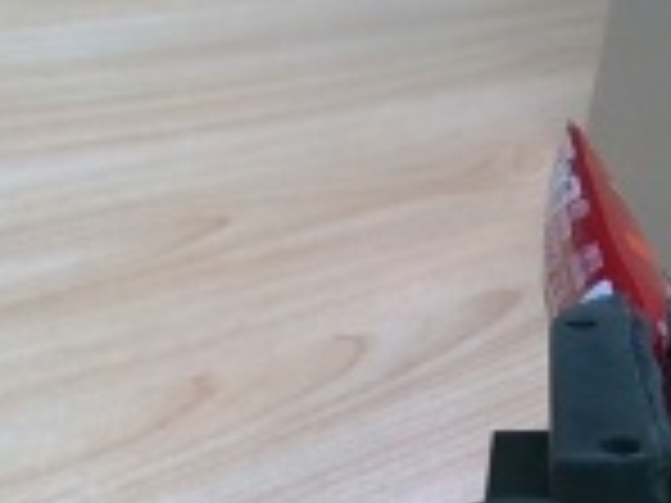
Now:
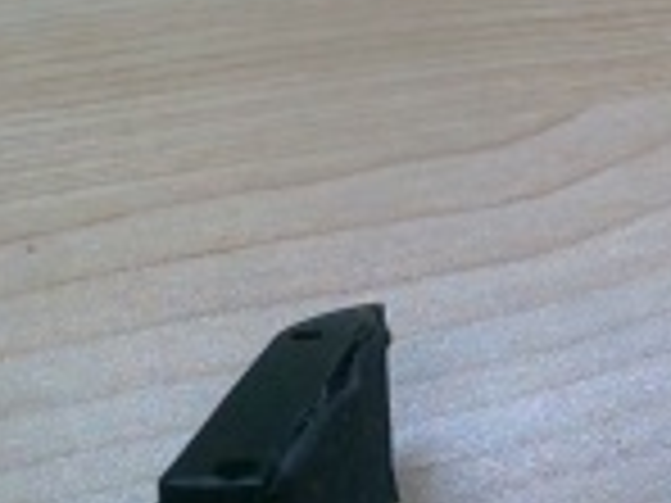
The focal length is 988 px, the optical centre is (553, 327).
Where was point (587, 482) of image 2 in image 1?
out of view
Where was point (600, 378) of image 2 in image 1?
out of view
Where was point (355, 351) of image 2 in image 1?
on the gripper
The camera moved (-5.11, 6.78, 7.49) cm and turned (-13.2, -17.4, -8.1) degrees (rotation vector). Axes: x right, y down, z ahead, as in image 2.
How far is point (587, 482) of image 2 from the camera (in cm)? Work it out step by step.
Match in image 1: out of view, so can't triangulate
Depth ~ 11.1 cm
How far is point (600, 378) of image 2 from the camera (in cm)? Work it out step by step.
Match in image 1: out of view, so can't triangulate
Depth ~ 11.8 cm
